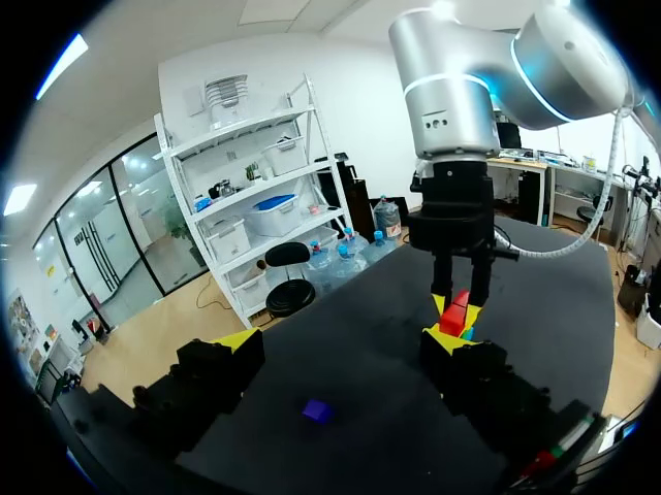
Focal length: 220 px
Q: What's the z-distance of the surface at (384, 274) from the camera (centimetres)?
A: 55.9 centimetres
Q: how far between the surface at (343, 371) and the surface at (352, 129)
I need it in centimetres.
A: 228.2 centimetres
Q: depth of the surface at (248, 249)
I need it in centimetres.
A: 144.6 centimetres
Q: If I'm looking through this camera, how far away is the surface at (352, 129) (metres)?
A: 2.046 metres
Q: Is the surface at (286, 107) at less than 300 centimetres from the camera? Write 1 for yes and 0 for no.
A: 1
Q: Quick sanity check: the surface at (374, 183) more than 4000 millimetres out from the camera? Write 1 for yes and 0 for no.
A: 0
